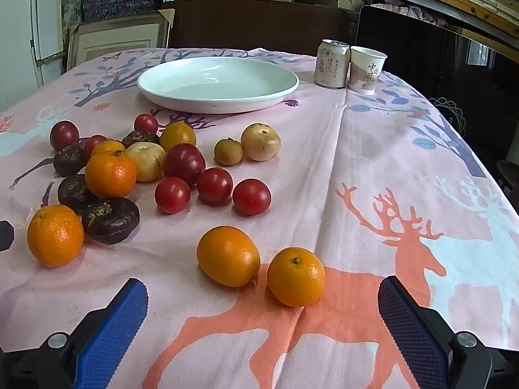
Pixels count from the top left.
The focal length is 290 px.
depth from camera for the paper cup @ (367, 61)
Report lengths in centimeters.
Along the camera's viewing axis, the paper cup @ (367, 61) is 45.6 centimeters out.
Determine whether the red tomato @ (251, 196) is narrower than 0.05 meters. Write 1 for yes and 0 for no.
1
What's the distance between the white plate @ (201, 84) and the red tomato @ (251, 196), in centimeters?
The segment joining the white plate @ (201, 84) and the red tomato @ (251, 196) has a length of 32.3 centimeters.
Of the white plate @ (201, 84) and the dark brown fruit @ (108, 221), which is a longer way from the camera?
In terms of distance to the camera, between the white plate @ (201, 84) and the dark brown fruit @ (108, 221) the larger belongs to the white plate.
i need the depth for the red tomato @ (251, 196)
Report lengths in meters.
The camera sees the red tomato @ (251, 196) at a depth of 0.220 meters.
